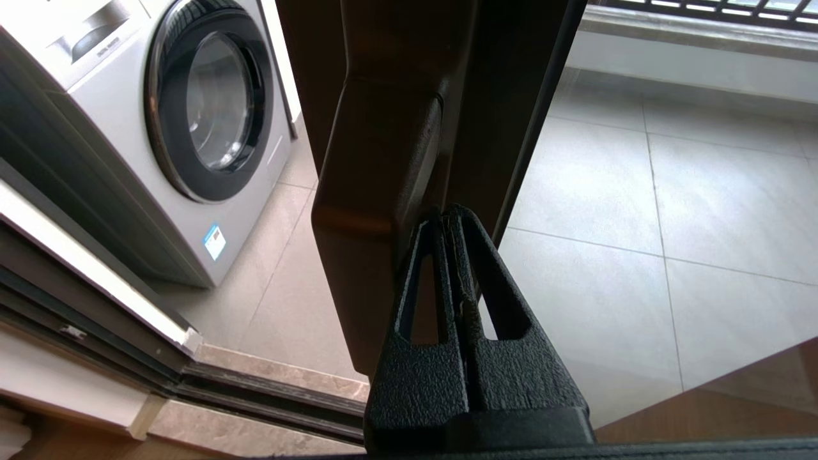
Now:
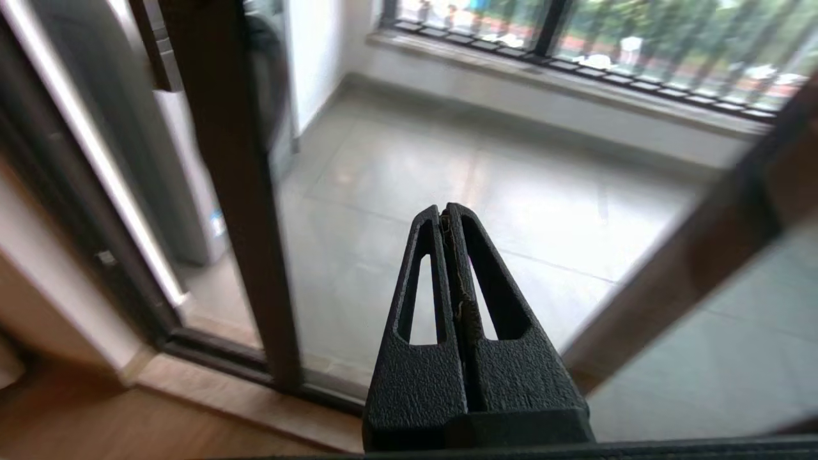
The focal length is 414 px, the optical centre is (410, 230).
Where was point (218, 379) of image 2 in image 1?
[235, 422]
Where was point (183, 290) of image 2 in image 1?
[182, 327]
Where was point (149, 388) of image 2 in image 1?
[164, 439]
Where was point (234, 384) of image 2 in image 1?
[253, 427]
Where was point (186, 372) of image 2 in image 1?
[200, 417]
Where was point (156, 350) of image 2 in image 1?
[164, 397]
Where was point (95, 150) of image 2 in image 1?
[17, 222]
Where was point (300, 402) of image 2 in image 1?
[326, 439]
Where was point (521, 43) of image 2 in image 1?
out of view
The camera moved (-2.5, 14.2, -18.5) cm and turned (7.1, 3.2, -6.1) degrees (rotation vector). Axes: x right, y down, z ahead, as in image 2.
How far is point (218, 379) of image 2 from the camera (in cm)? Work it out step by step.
Match in image 1: (235, 422)
Lens distortion: small
With the camera's turn undone = (235, 422) rotated by (-7.1, -3.2, 6.1) degrees = (170, 471)
Disparity in y = 471 - 379 = 92 px
Pixels from centre = 471 - 230 = 241 px
Depth = (focal length × move down - pixels from centre × move ahead) / disparity = (414 × 14.2 - 241 × (-18.5)) / 92 = (5878.8 - (-4458.5)) / 92 = 10337.3 / 92 = 112.4 cm
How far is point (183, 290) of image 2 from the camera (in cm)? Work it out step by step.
Match in image 1: (182, 327)
Lens distortion: small
With the camera's turn undone = (182, 327) rotated by (-7.1, -3.2, 6.1) degrees = (130, 359)
Disparity in y = 359 - 290 = 69 px
Pixels from centre = 359 - 230 = 129 px
Depth = (focal length × move down - pixels from centre × move ahead) / disparity = (414 × 14.2 - 129 × (-18.5)) / 69 = (5878.8 - (-2386.5)) / 69 = 8265.3 / 69 = 119.8 cm
